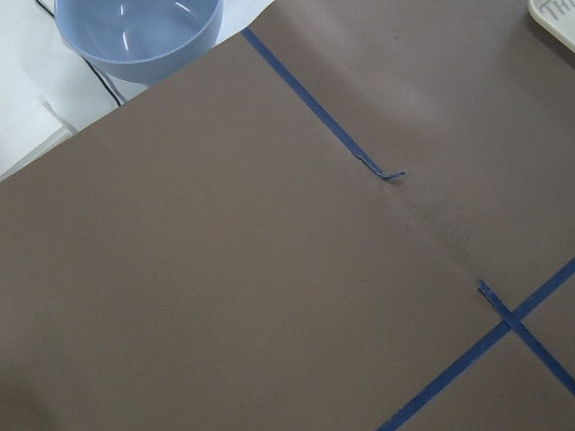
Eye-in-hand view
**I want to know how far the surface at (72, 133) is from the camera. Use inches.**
25 in.

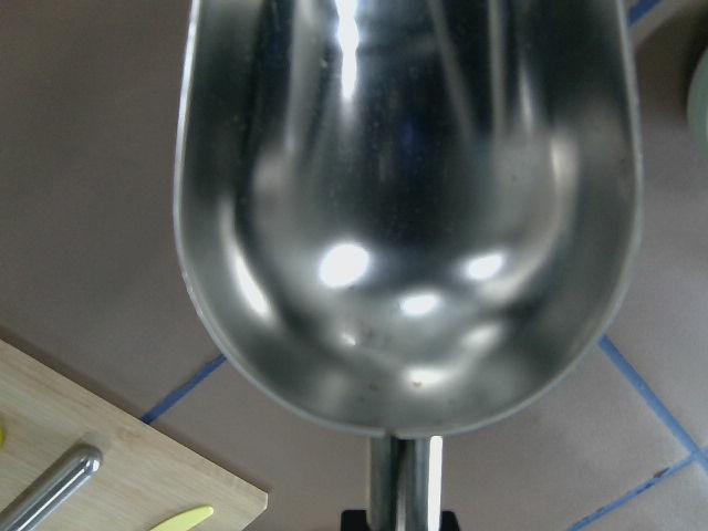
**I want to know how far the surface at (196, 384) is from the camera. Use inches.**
17 in.

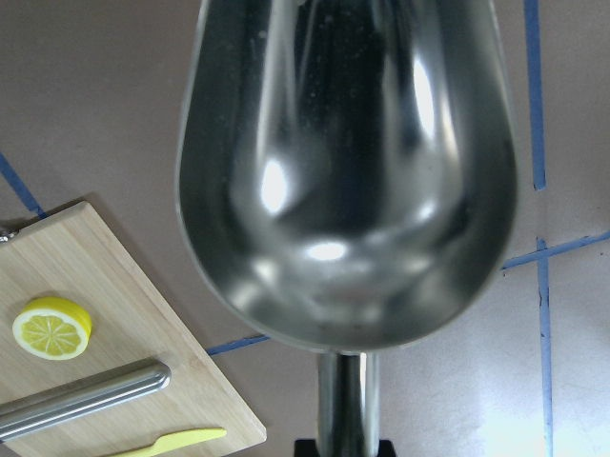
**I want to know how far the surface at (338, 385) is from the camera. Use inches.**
5 in.

